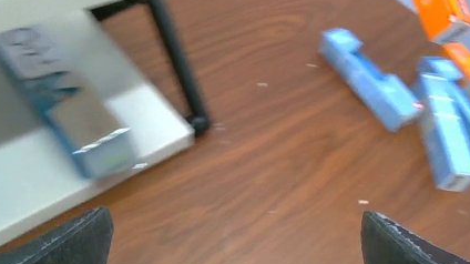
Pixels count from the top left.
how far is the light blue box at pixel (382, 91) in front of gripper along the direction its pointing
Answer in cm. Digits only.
33.3
